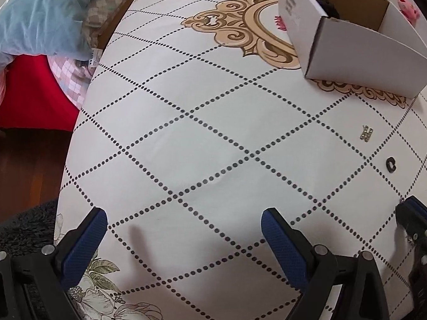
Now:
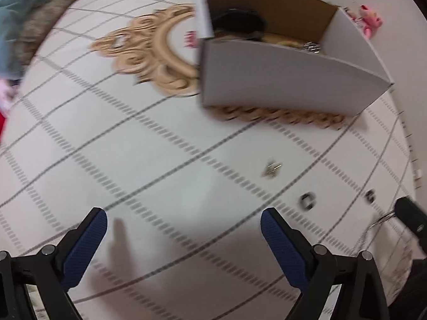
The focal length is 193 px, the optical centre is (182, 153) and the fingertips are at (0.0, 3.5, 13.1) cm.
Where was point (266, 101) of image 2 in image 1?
[355, 77]
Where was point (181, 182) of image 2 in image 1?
[302, 141]
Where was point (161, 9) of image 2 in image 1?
out of view
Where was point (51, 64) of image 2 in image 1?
[138, 39]
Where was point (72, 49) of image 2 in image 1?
[161, 26]
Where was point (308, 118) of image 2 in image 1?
[382, 97]
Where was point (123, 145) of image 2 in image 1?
[245, 106]
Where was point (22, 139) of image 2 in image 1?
[113, 105]
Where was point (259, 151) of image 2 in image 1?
[355, 118]
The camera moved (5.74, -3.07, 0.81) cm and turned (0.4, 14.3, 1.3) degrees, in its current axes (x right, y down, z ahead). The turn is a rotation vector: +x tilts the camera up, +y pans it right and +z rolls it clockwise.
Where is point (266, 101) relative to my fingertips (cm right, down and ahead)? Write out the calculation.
Same point in image 1: (355, 77)
Lens distortion: too large to triangulate
Depth: about 14.1 cm
Right of the camera: about 6.7 cm
Down from the camera: about -4.2 cm
Offset = (right, down, depth) - fingertips = (6.7, -4.2, 14.1) - (0.0, 3.5, 13.1) = (6.7, -7.7, 1.0) cm
Between the fingers? no
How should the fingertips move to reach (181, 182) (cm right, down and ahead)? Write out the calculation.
Same point in image 1: (302, 141)
Lens distortion: too large to triangulate
Depth: about 13.6 cm
Right of the camera = (x - centre x) * depth / focal length = (181 - 182) * 13.6 / 193 = -0.1 cm
Down from the camera = (y - centre y) * depth / focal length = (182 - 153) * 13.6 / 193 = 2.0 cm
Offset = (right, down, depth) - fingertips = (-0.1, 2.0, 13.6) - (0.0, 3.5, 13.1) = (-0.1, -1.5, 0.5) cm
Between the fingers? maybe
